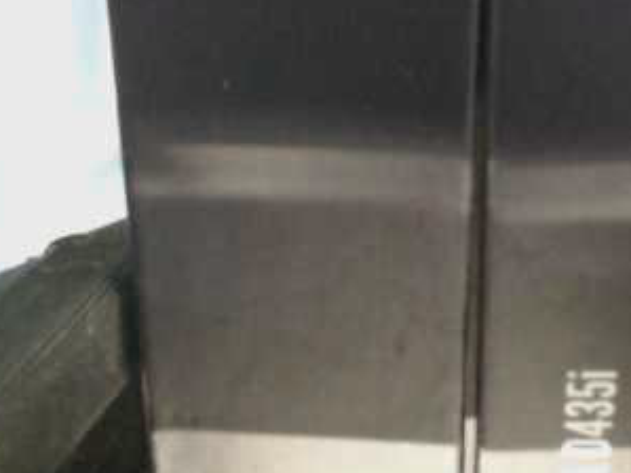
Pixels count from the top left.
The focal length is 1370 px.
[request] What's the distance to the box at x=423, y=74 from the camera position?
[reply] about 0.108 metres
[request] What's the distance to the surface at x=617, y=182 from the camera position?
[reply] about 0.111 metres
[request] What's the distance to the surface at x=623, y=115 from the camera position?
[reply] about 0.108 metres
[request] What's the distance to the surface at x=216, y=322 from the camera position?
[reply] about 0.122 metres
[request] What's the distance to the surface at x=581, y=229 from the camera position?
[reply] about 0.114 metres
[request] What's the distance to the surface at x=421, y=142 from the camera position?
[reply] about 0.111 metres
